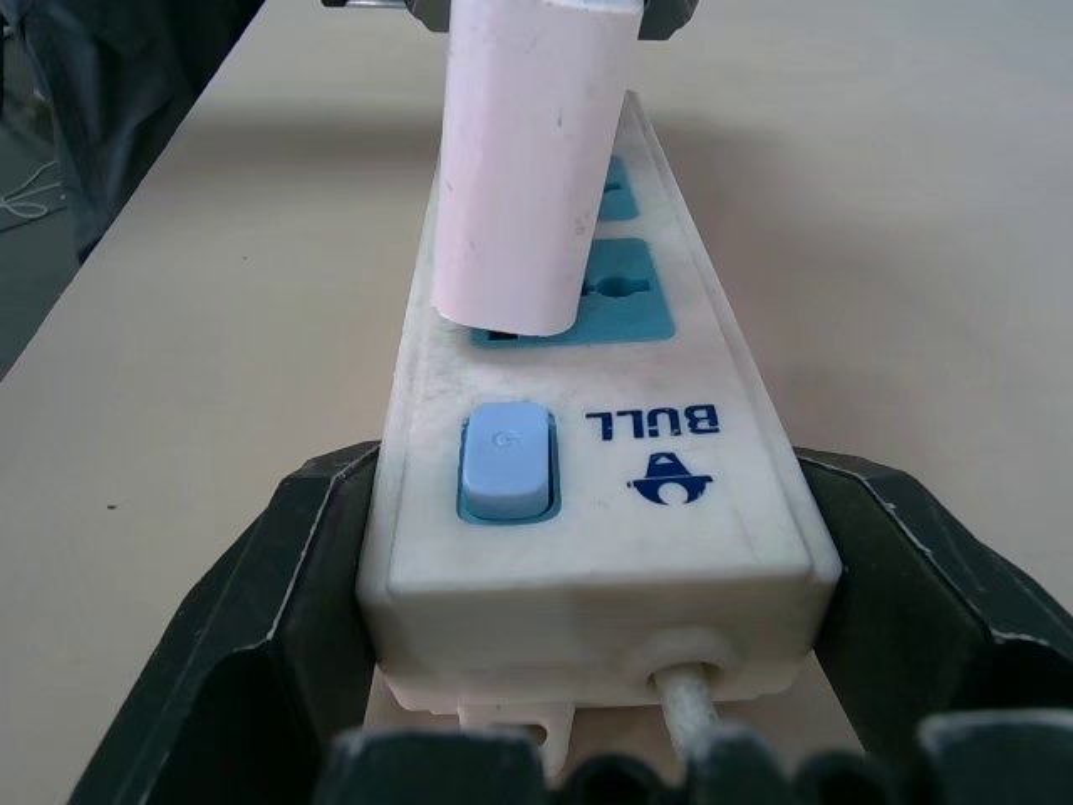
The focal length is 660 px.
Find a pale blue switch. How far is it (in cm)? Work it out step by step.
Location: (508, 435)
Opposite edges: (463, 462), (549, 462)
Size in pixels = 549 − 463 = 86 px
Actual size ≈ 1.0 cm
Distance from the camera = focal length × actual size ÷ size in pixels = 660 × 1.0 ÷ 86 = 7.7 cm
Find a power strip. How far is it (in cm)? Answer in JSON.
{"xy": [676, 549], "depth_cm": 7.2}
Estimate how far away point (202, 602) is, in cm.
6.3
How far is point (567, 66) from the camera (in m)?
0.075
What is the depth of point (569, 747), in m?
0.097
